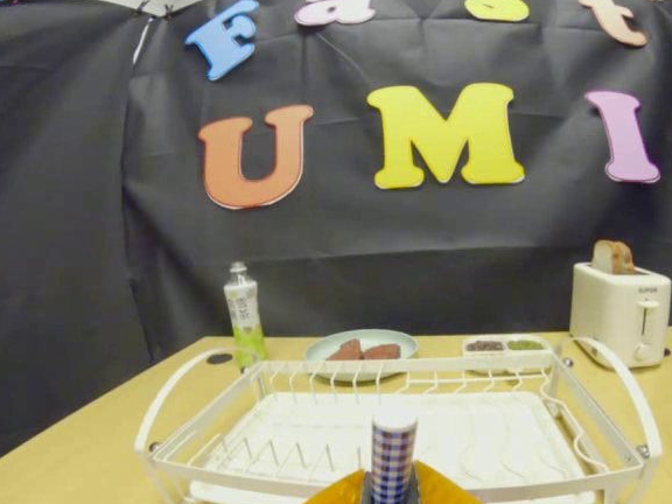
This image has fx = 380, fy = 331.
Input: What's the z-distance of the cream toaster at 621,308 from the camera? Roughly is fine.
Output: 0.44 m
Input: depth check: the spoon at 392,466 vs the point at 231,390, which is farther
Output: the point at 231,390
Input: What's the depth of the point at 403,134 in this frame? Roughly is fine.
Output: 0.85 m
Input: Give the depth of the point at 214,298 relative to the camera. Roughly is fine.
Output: 0.95 m
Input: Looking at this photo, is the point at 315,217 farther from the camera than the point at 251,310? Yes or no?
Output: yes
